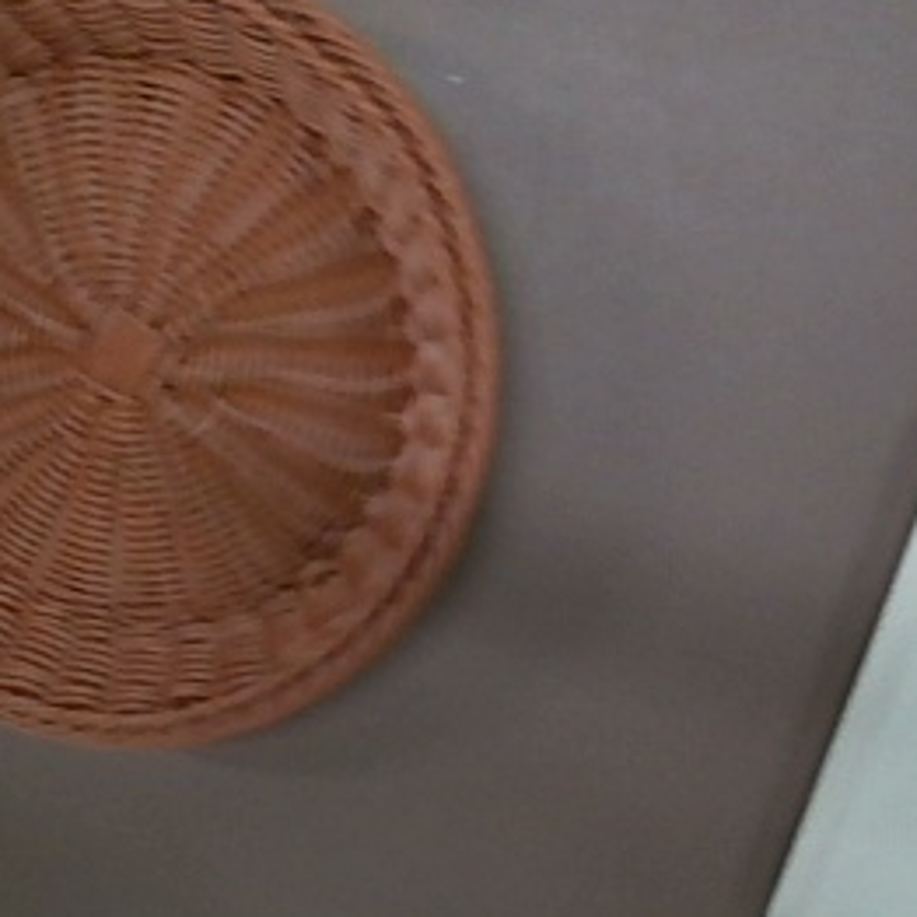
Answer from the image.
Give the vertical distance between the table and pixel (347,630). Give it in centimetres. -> 4.9
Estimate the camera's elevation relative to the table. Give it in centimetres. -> 53.8
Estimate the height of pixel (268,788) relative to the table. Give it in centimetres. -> 0.0
